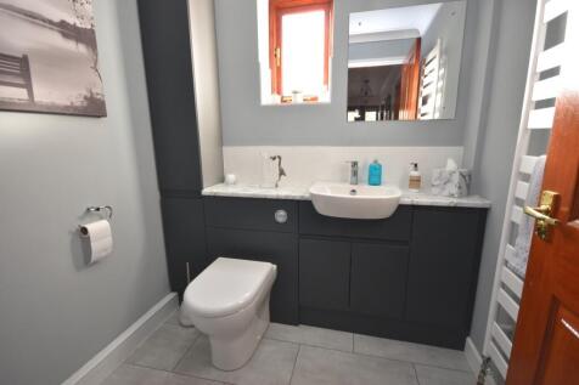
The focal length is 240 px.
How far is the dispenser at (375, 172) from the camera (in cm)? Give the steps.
Endpoints: (375, 159), (374, 185)
Physical span ≈ 16.8 cm
Span in pixels = √((375 - 374)² + (185 - 159)²) = 26 px
Depth = focal length × physical span / span in pixels = 240 × 16.8 / 26 = 155.1 cm
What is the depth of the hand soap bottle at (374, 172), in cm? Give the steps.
Endpoints: (375, 159), (374, 185)
Physical span ≈ 16.8 cm
Span in pixels = √((375 - 374)² + (185 - 159)²) = 26 px
Depth = focal length × physical span / span in pixels = 240 × 16.8 / 26 = 155.1 cm
